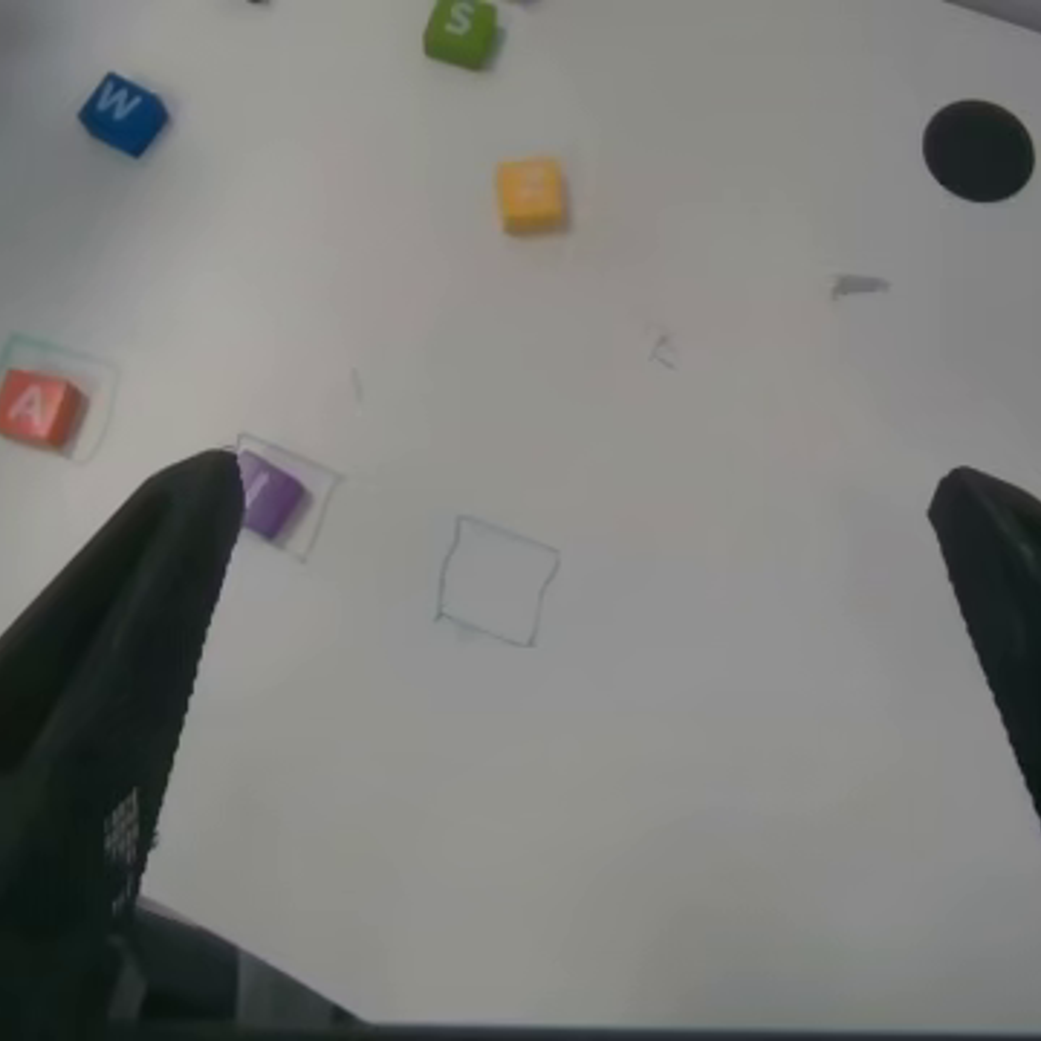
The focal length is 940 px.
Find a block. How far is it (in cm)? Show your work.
Pixel: (125, 114)
Edge pixels: (91, 99), (158, 132)
Apparent size = √((158 - 91)² + (132 - 99)²) = 75 px
True size ≈ 3.5 cm
Depth = focal length · true size / apparent size = 940 · 3.5 / 75 = 43.9 cm
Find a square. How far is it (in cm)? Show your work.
Pixel: (498, 565)
Edge pixels: (480, 631), (513, 532)
Apparent size = √((513 - 480)² + (631 - 532)²) = 104 px
True size ≈ 4.8 cm
Depth = focal length · true size / apparent size = 940 · 4.8 / 104 = 43.4 cm
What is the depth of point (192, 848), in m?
0.409
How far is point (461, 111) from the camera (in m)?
0.480
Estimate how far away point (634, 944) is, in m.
0.408
